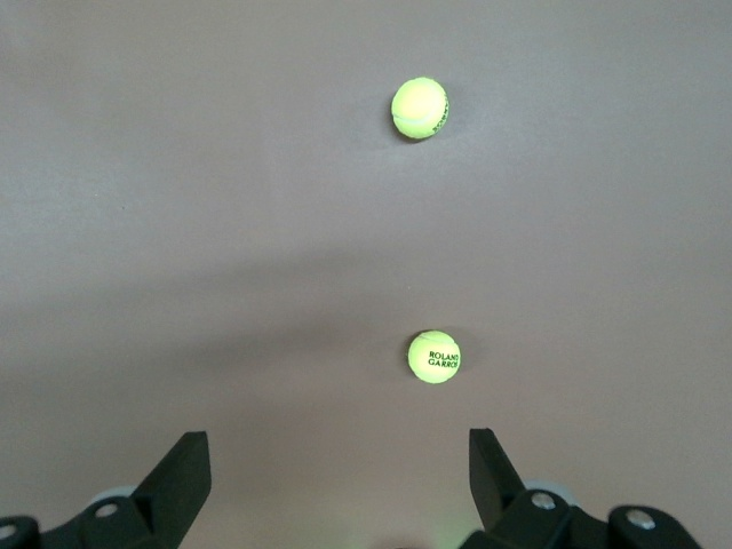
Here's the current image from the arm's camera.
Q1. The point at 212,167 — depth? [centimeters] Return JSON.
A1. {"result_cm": 57.3}

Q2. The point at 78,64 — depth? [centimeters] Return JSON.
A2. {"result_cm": 54.7}

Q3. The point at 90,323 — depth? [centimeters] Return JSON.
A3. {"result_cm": 61.7}

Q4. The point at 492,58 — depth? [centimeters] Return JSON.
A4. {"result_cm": 54.3}

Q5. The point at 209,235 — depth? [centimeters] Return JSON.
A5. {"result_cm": 59.0}

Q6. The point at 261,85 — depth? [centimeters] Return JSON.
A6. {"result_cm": 55.2}

